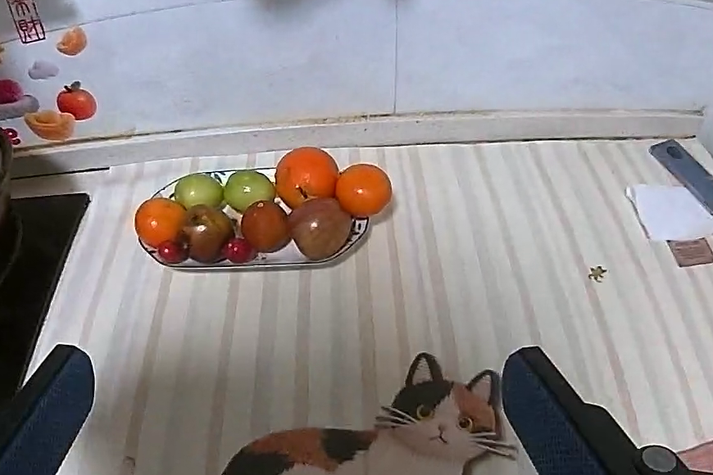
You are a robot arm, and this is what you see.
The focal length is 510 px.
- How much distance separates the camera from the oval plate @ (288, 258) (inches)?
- About 22.1 inches.
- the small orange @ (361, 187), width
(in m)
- About 0.061 metres.
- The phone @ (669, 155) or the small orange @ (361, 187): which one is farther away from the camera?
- The phone.
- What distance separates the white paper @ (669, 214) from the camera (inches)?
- About 21.7 inches.
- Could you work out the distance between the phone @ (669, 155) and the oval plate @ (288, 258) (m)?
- About 0.608 metres.
